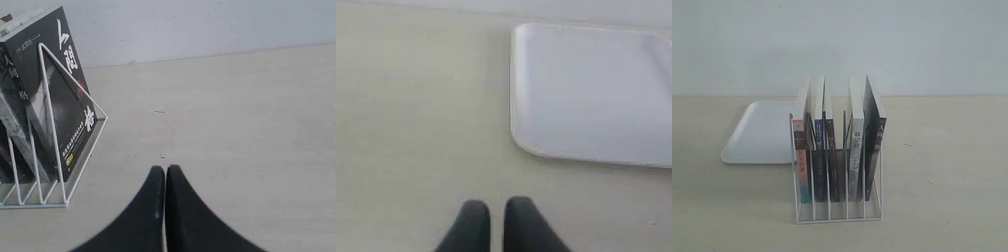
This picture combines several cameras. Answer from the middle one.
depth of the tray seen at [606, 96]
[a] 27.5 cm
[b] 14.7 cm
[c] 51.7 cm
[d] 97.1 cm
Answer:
[c] 51.7 cm
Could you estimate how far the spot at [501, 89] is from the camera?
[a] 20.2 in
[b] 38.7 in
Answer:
[a] 20.2 in
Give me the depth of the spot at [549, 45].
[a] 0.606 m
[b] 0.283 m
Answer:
[a] 0.606 m
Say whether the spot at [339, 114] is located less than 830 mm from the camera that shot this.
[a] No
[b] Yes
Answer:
[b] Yes
